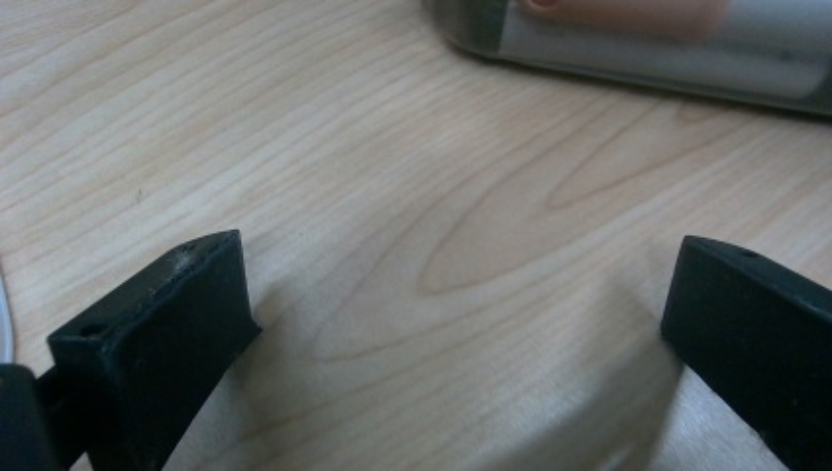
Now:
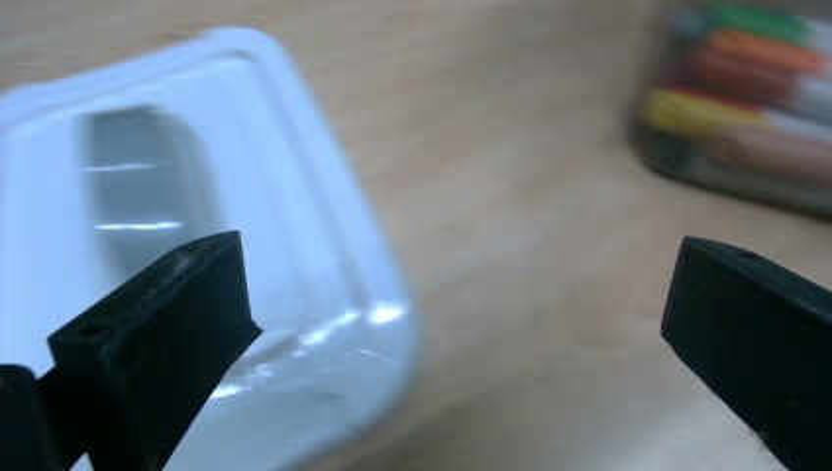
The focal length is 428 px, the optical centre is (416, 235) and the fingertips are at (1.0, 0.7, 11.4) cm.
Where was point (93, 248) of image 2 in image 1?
out of view
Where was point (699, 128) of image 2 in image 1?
out of view
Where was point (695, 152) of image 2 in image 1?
[512, 10]
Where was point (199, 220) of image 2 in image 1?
out of view
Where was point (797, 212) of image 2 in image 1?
[660, 94]
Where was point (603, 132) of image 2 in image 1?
[391, 5]
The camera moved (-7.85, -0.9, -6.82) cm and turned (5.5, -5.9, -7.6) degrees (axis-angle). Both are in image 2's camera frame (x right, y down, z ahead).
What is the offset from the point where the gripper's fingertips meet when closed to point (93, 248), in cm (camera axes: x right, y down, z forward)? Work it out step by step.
Same point in image 1: out of view, so can't triangulate
Depth by eye ≈ 19.3 cm
Right of the camera ≈ -14.8 cm
Down from the camera ≈ 0.6 cm
Offset = (right, down, depth) - fingertips = (-14.8, 0.6, 19.3) - (1.0, 0.7, 11.4) = (-15.8, -0.1, 7.9) cm
Between the fingers? no
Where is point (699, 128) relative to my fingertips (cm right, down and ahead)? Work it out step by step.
Same point in image 1: out of view, so can't triangulate
Depth by eye ≈ 18.4 cm
Right of the camera ≈ 12.3 cm
Down from the camera ≈ -4.7 cm
Offset = (right, down, depth) - fingertips = (12.3, -4.7, 18.4) - (1.0, 0.7, 11.4) = (11.3, -5.4, 7.0) cm
Between the fingers? no
